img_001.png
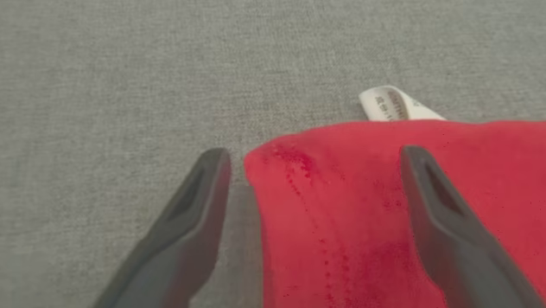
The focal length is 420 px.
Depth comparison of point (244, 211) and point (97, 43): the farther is point (97, 43).
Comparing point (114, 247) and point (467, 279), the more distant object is point (114, 247).
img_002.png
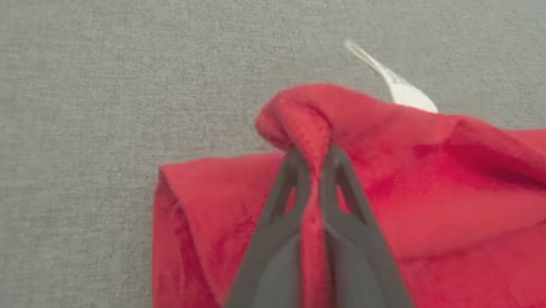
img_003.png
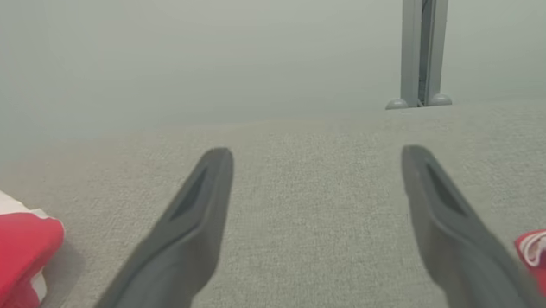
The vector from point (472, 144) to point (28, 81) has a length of 74.9cm.
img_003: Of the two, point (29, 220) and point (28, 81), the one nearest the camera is point (29, 220).
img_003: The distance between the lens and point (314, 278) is 25.2cm.
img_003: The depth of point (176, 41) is 71.0cm.
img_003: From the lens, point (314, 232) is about 28.5cm away.
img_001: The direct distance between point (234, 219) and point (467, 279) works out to 7.0cm.
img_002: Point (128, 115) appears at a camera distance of 17.2cm.
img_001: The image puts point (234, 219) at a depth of 12.5cm.
